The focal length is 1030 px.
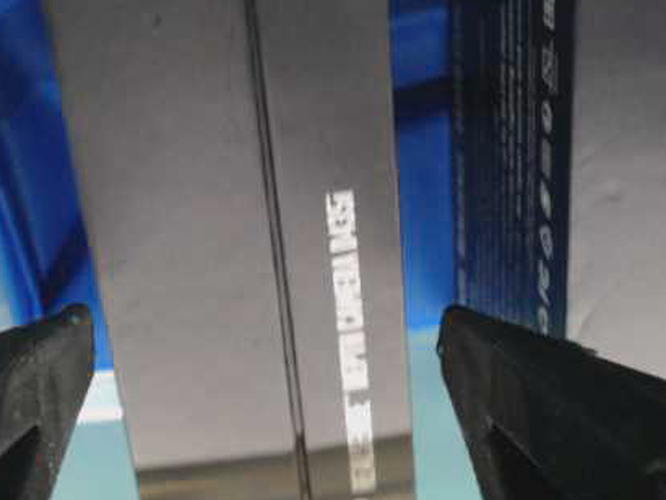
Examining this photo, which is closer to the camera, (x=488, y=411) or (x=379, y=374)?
(x=488, y=411)

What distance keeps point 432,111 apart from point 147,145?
0.357 ft

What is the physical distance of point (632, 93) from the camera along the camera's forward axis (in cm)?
16.6

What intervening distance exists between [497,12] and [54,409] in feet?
0.383

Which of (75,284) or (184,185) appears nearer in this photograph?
(184,185)

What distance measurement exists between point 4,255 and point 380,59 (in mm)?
109

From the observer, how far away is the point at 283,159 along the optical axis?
161mm

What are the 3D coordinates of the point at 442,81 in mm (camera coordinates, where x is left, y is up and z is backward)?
(-26, 39, -248)

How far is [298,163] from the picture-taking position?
16.1cm

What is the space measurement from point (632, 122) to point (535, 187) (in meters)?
0.028

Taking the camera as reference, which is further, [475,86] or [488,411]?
[475,86]

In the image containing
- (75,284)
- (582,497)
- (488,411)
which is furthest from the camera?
(75,284)

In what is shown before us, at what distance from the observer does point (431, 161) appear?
256 mm

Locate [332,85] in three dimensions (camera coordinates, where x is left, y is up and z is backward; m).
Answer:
(0.000, 0.025, -0.158)

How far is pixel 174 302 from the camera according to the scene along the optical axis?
167 millimetres

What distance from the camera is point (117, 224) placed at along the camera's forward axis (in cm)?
16.1

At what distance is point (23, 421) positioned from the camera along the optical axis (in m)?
0.134

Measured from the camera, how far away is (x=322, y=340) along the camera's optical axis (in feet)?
0.573

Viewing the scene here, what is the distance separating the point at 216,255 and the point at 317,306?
0.019 metres

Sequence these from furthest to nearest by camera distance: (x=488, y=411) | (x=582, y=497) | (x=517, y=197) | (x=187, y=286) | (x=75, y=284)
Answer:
1. (x=75, y=284)
2. (x=517, y=197)
3. (x=187, y=286)
4. (x=488, y=411)
5. (x=582, y=497)

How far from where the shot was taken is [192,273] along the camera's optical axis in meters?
0.165

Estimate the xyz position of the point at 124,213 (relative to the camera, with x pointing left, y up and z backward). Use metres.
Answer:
(0.033, 0.006, -0.160)

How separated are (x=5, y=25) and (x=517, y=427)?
0.458 ft
